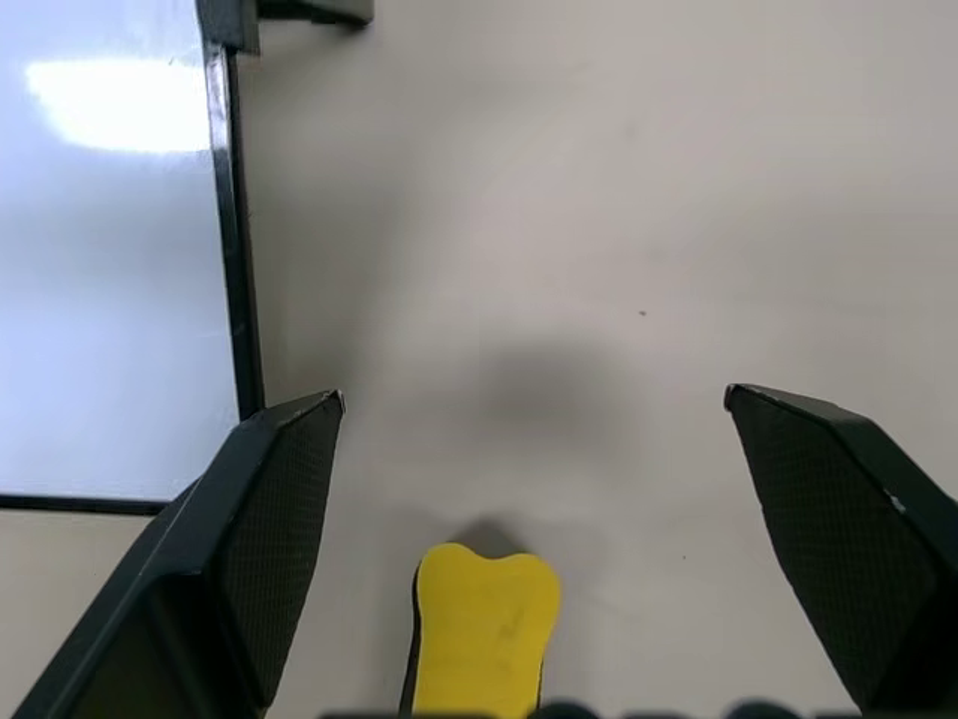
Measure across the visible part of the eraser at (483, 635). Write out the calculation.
Actual size: about 3.3 cm
Edges: (413, 628), (548, 643)
Apparent size = sqrt((548 - 413)^2 + (643 - 628)^2) = 136 px
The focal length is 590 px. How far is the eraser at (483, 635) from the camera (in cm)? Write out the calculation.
Depth = focal length * actual size / apparent size = 590 * 3.3 / 136 = 14.3 cm
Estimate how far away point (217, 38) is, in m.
0.105
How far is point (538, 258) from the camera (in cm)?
16.4
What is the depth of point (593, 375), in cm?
16.5
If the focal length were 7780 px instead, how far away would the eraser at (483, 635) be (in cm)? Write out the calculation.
Depth = focal length * actual size / apparent size = 7780 * 3.3 / 136 = 188.8 cm
